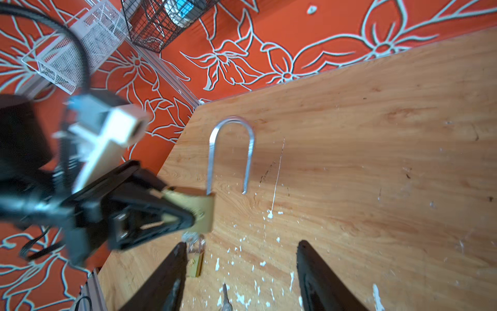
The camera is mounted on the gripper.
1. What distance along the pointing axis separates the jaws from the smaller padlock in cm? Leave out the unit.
19.6
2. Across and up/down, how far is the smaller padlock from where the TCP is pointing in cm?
10.2 left, 27.8 down
